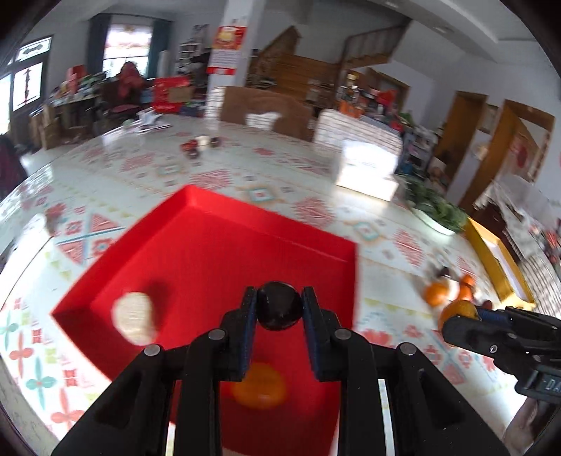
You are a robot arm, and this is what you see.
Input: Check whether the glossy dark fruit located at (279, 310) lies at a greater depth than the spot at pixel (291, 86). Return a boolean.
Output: false
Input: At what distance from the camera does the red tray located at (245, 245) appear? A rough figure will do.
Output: 25 cm
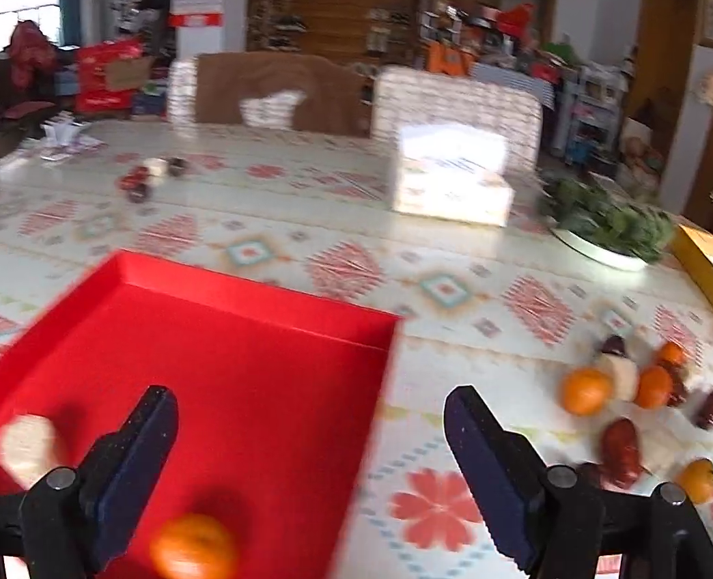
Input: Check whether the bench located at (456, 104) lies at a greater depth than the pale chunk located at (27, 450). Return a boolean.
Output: true
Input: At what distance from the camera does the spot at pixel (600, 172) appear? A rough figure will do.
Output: 331 cm
